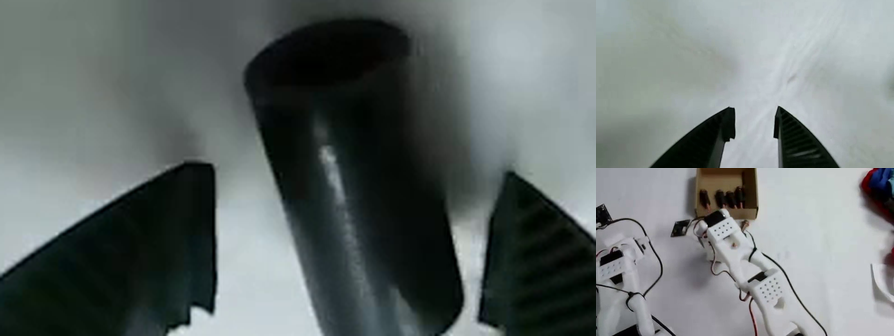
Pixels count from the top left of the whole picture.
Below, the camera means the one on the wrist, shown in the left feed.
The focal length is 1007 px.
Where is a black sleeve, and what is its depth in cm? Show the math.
Position in the image: (354, 185)
Opposite edges: (283, 205), (431, 172)
Span in pixels = sqrt((431 - 283)**2 + (205 - 172)**2) = 152 px
Real span ~ 1.7 cm
Depth = focal length * real span / span in pixels = 1007 * 1.7 / 152 = 11.3 cm
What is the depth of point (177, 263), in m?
0.12
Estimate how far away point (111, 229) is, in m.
0.11
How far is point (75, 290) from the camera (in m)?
0.10
